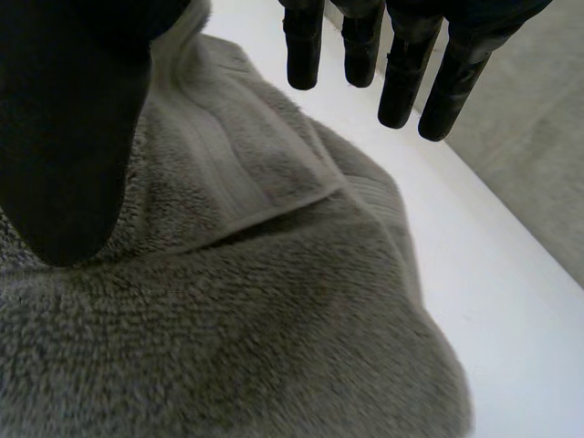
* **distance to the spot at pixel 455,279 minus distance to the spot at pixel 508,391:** 2.9 inches.
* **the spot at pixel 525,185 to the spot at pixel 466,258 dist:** 10.7 inches.
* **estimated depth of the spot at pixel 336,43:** 27.6 inches.
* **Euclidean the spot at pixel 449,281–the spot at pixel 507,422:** 4.5 inches.
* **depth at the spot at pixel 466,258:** 13.9 inches.
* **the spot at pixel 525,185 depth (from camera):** 21.1 inches.
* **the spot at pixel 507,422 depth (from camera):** 8.6 inches.
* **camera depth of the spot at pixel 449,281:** 12.2 inches.
